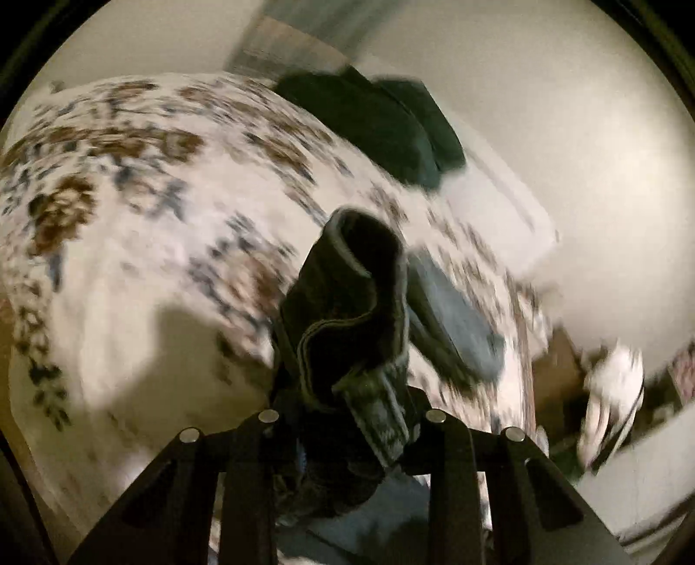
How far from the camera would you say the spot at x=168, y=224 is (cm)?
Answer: Around 31.5 centimeters.
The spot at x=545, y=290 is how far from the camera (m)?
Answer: I'd estimate 1.498 meters.
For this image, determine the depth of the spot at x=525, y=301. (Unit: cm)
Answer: About 149.8 centimeters from the camera.
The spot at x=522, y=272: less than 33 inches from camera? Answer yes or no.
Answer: No.
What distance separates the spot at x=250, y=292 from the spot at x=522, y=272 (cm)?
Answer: I get 174.7 centimeters.
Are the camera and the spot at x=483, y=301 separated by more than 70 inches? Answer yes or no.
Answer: No.
